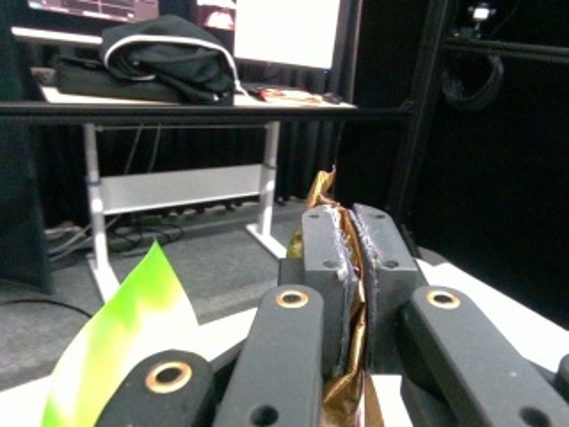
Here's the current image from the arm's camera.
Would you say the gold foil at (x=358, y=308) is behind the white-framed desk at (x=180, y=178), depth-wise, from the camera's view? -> no
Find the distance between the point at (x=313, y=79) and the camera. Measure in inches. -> Roughly 74.2 in from the viewpoint.
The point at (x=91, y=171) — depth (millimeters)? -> I'd say 1384 mm.
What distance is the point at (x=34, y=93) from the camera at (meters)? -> The point at (x=34, y=93) sits about 1.080 m away.
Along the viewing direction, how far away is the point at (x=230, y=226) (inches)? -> 80.8 in or so.
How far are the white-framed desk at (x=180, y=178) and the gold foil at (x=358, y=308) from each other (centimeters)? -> It comes to 164.7 cm.
